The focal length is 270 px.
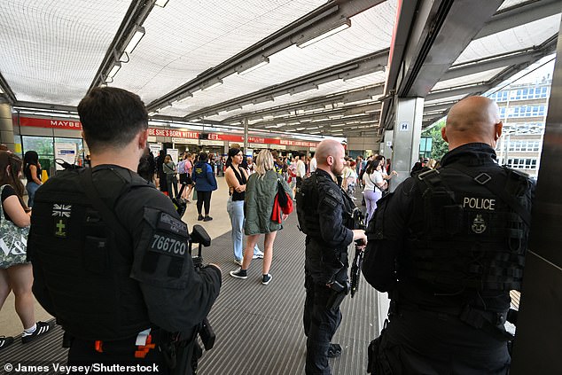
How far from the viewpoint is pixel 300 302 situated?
293cm

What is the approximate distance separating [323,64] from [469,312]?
19.4ft

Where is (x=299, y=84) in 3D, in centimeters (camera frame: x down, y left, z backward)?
(-299, -53, -773)

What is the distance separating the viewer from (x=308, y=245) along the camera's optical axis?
2.02m

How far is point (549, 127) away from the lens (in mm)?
669

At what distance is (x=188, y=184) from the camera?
26.3 ft

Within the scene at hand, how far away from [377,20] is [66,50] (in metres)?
6.06

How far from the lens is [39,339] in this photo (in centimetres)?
220

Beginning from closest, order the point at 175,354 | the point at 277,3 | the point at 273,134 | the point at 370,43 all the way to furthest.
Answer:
the point at 175,354
the point at 277,3
the point at 370,43
the point at 273,134

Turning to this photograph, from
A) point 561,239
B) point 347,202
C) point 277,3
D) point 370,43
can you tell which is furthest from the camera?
point 370,43

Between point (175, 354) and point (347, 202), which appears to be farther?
point (347, 202)

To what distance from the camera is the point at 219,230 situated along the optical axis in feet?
17.9

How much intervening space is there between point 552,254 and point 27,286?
3.08 metres

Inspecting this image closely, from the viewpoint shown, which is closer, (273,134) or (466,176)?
(466,176)

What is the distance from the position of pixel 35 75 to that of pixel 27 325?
8196 millimetres

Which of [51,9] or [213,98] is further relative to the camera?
[213,98]

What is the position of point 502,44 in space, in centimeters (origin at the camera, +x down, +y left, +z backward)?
(-219, -340, -409)

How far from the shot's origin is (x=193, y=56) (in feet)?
18.6

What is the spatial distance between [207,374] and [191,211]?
5.55 meters

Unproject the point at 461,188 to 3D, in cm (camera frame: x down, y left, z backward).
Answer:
(0, -71, -104)

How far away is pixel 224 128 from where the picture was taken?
21.6 meters

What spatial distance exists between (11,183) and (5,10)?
3706 mm

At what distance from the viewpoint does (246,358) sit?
2102 mm
